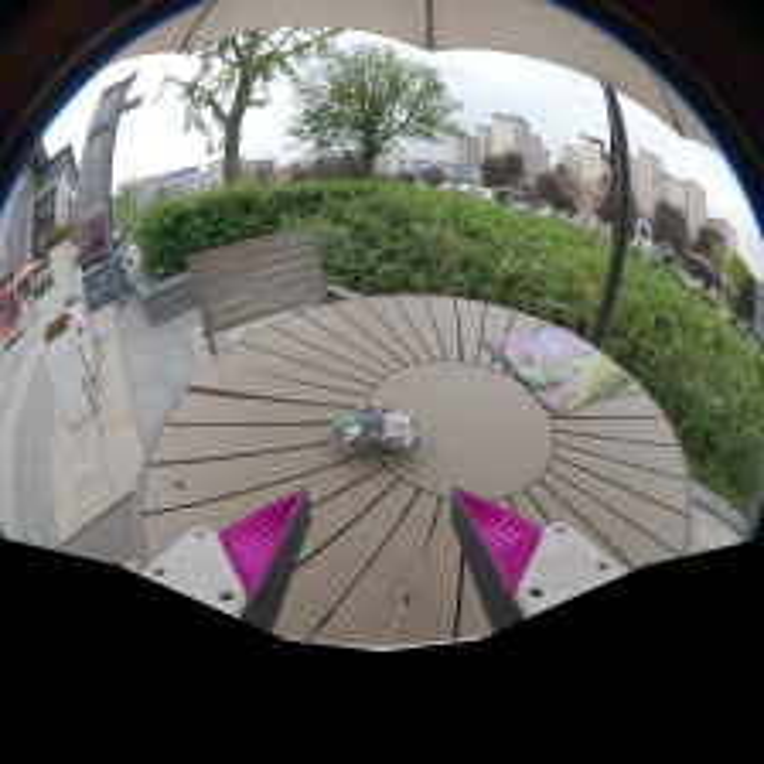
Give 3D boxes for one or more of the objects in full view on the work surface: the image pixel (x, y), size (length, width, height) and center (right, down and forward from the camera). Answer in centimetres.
computer mouse: [373, 431]; [9.7, 4.4, 3.2]; [-0.5, 5.8, 32.1] cm

